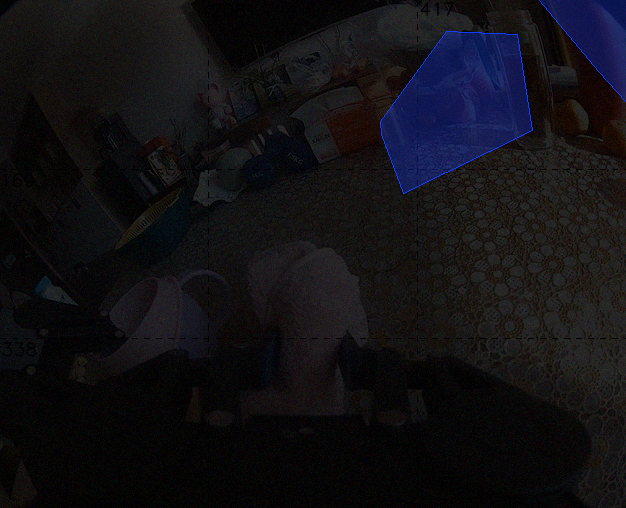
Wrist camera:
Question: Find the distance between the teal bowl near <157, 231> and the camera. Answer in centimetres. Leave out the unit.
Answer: 47.2

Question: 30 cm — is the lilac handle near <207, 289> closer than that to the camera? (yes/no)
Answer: no

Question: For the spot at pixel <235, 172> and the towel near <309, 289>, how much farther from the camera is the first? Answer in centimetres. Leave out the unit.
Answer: 40.3

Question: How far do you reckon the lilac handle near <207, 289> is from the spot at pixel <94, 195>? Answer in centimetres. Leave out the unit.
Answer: 304.6

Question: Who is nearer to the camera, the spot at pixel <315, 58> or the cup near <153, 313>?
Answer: cup near <153, 313>

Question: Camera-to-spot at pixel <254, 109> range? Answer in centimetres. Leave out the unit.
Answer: 182.4

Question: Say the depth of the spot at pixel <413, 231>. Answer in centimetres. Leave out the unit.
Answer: 25.7

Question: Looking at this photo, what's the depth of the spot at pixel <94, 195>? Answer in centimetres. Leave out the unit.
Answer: 240.8

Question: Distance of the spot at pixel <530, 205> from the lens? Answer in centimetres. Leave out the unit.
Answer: 20.5

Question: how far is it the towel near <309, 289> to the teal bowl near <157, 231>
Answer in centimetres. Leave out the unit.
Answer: 43.9

